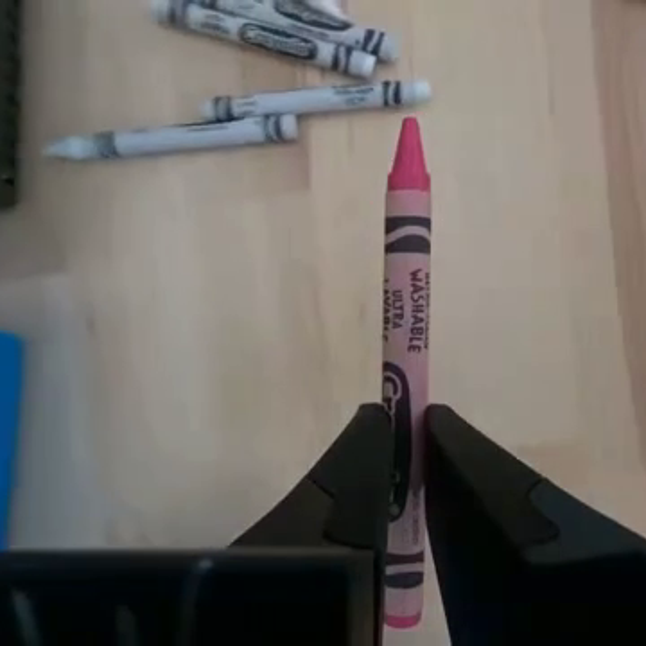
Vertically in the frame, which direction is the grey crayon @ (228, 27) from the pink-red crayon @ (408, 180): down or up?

up

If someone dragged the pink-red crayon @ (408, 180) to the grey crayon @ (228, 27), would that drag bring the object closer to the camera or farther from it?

farther

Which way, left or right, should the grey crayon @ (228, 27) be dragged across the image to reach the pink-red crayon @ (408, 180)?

right

